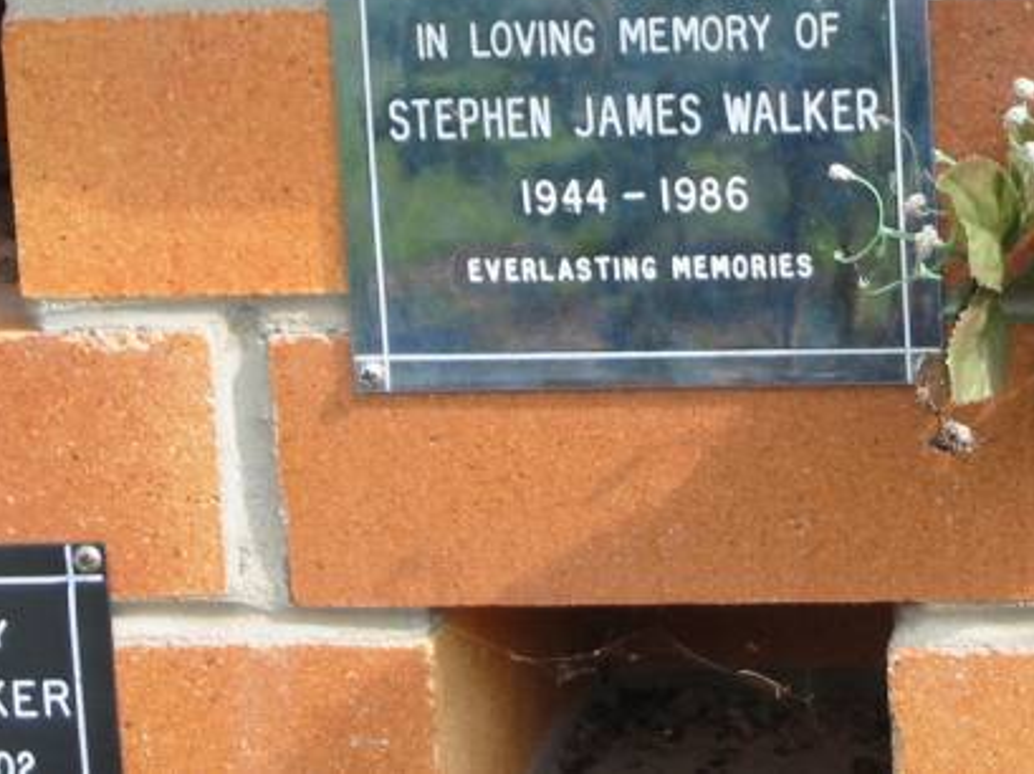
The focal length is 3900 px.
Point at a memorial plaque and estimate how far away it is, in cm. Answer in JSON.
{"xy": [630, 142], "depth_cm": 106.2}
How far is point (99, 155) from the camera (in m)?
1.088
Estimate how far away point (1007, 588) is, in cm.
107.1
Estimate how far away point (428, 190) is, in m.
1.073
